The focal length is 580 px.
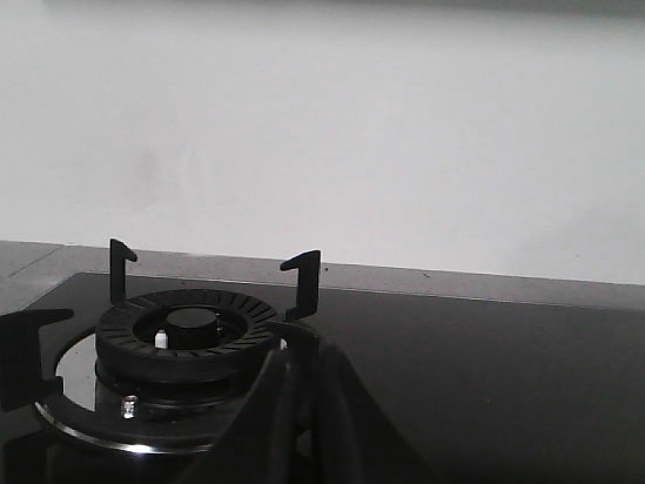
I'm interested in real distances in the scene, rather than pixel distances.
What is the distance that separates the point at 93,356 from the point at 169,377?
81mm

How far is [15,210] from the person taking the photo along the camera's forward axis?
60.6 cm

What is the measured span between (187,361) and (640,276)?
507 mm

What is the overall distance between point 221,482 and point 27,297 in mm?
474

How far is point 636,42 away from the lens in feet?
1.82

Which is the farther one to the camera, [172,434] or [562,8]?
[562,8]

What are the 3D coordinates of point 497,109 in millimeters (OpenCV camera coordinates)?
(171, -129, 570)

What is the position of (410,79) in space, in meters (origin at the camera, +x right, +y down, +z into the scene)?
(0.085, -0.158, 0.562)

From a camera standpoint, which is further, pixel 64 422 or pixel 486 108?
pixel 486 108

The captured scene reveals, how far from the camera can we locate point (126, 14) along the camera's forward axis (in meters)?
0.55

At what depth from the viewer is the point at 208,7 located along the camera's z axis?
0.55 metres

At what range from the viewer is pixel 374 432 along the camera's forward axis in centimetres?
7.9

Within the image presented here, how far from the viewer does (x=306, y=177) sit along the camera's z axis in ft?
1.93

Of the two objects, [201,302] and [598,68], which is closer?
[201,302]

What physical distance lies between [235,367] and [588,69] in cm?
45.3

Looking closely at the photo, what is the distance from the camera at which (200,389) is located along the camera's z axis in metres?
0.31

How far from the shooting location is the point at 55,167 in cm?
59.3

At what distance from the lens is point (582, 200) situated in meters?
0.59

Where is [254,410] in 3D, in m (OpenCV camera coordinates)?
(-0.010, 0.025, 0.086)

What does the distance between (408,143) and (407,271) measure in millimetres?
130

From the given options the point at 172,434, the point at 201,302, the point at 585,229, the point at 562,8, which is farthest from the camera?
the point at 585,229

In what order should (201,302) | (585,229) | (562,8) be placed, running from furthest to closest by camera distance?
(585,229) > (562,8) > (201,302)

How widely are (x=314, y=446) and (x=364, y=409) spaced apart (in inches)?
0.46
